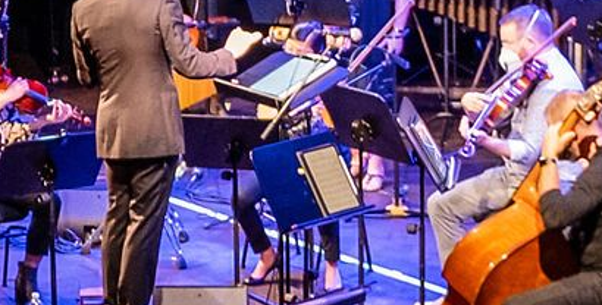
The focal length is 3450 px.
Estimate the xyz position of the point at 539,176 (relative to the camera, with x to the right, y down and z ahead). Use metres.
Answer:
(0.93, 0.09, 13.46)

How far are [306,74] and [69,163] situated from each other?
152cm

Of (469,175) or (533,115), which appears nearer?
(533,115)

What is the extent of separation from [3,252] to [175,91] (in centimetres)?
581

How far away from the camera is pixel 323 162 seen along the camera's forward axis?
51.7 ft

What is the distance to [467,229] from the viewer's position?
729 inches

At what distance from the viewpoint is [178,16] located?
14816mm

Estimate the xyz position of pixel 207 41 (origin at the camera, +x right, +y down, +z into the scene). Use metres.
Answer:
(-0.65, -0.77, 24.02)

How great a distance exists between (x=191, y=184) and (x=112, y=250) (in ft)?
26.4

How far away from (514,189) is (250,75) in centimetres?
137

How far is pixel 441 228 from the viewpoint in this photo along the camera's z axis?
16628 millimetres

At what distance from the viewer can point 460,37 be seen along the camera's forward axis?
2998 cm

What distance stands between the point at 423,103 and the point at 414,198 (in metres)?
5.50

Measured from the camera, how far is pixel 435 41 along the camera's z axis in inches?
1192

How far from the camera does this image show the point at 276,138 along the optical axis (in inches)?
691

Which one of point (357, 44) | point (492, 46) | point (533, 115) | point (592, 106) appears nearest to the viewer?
point (592, 106)

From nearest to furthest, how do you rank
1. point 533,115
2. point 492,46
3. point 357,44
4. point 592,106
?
point 592,106 < point 533,115 < point 357,44 < point 492,46

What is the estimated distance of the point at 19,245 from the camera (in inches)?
823

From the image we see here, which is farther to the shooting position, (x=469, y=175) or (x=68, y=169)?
(x=469, y=175)

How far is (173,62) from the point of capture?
14.8m

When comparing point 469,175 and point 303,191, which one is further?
point 469,175

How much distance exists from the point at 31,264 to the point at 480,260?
16.5 feet

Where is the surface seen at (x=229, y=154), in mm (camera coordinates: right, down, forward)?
(-342, 11, 16554)
